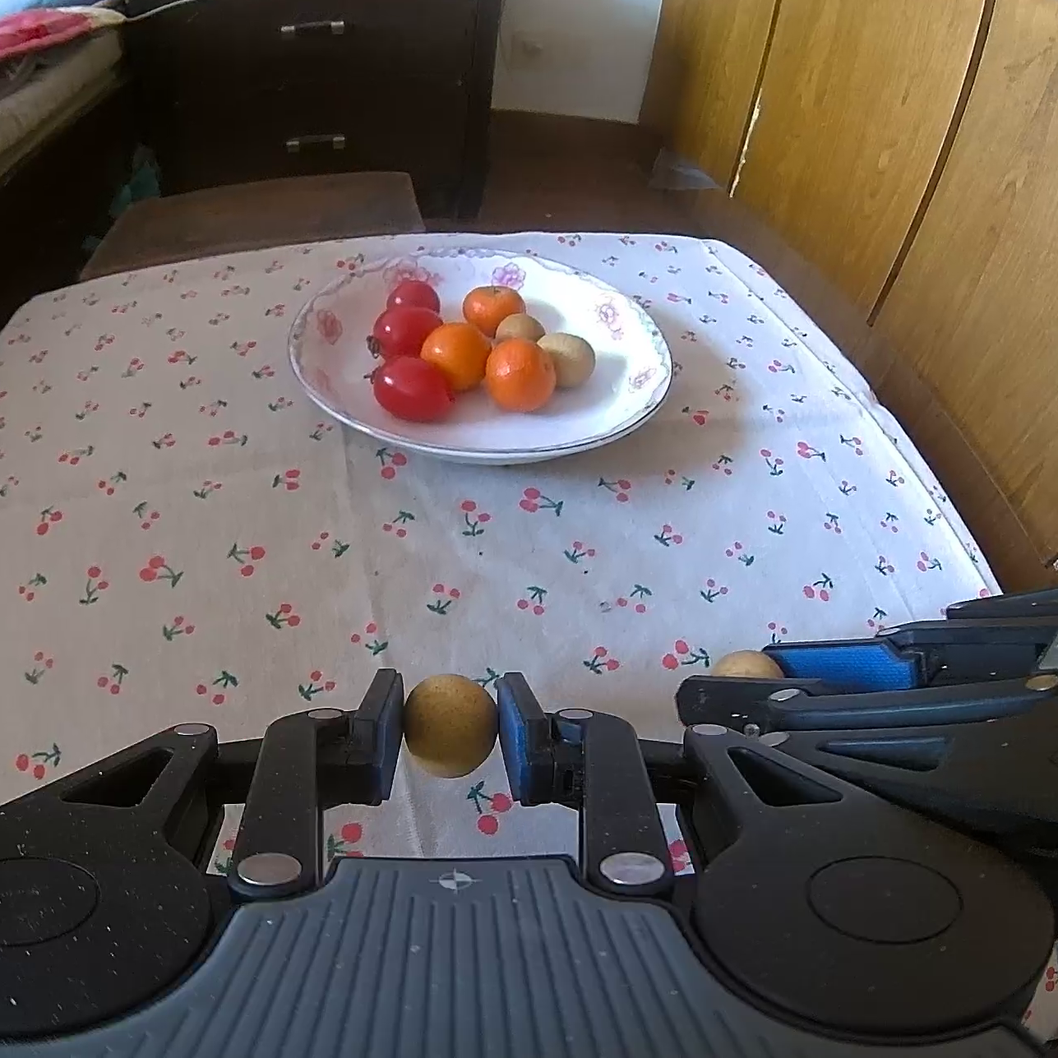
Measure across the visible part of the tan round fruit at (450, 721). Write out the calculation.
Actual size ≈ 2.5 cm
Edge pixels: (450, 674), (450, 778)
Size in pixels = 778 - 674 = 104 px
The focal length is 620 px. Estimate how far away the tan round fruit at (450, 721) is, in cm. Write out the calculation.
Distance = focal length × actual size / size in pixels = 620 × 2.5 / 104 = 14.9 cm
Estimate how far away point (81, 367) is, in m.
0.309
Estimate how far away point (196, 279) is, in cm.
37.4
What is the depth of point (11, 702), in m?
0.183
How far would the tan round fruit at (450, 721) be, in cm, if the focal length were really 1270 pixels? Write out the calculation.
Distance = focal length × actual size / size in pixels = 1270 × 2.5 / 104 = 30.5 cm
